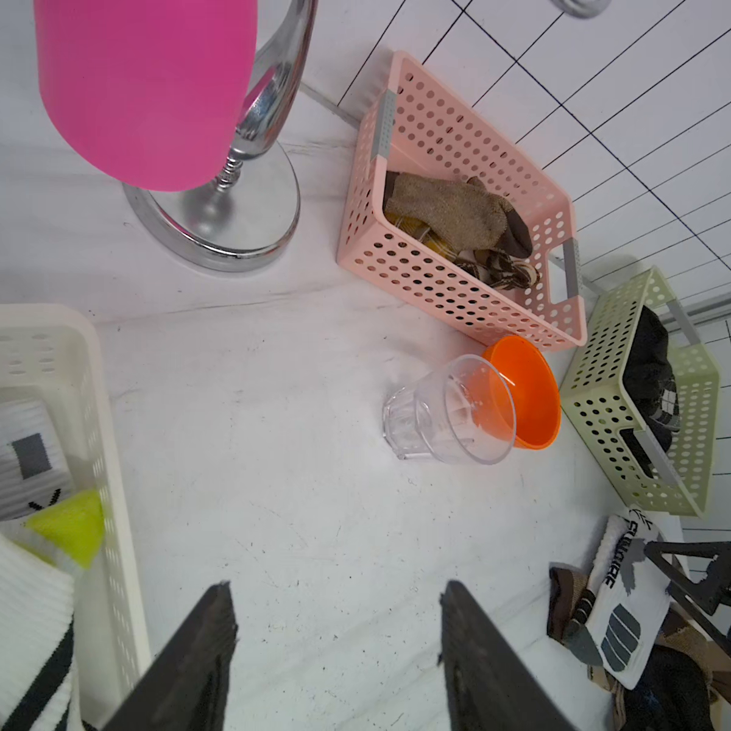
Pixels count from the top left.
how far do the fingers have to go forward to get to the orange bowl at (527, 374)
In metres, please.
0.338 m
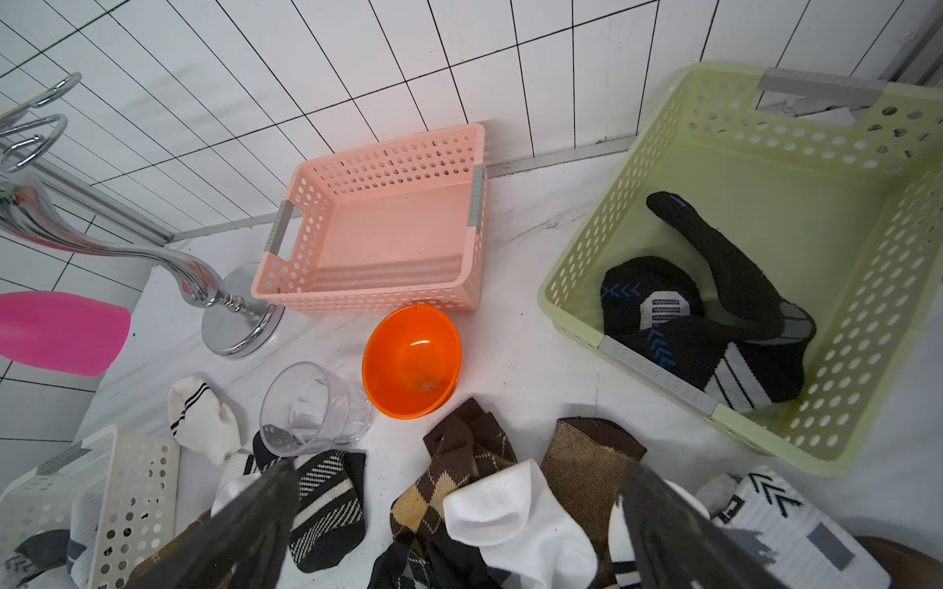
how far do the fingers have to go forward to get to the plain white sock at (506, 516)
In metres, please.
0.099 m
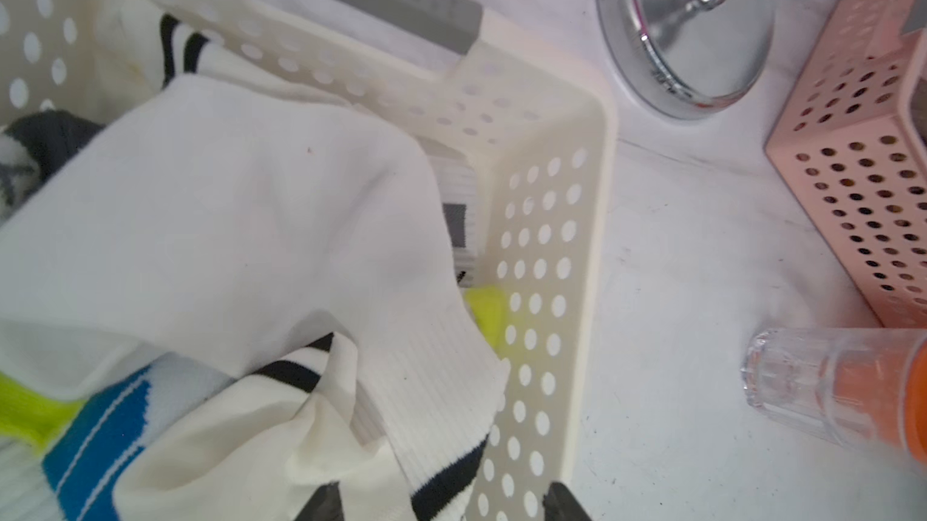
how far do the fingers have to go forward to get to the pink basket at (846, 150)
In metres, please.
0.217 m
